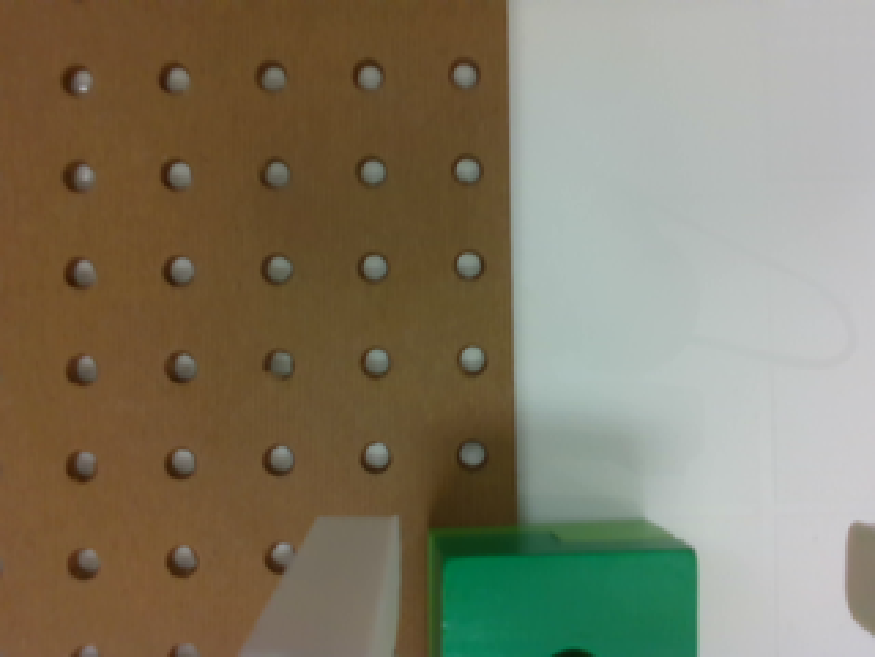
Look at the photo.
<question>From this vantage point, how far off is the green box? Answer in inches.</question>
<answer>7.6 in</answer>
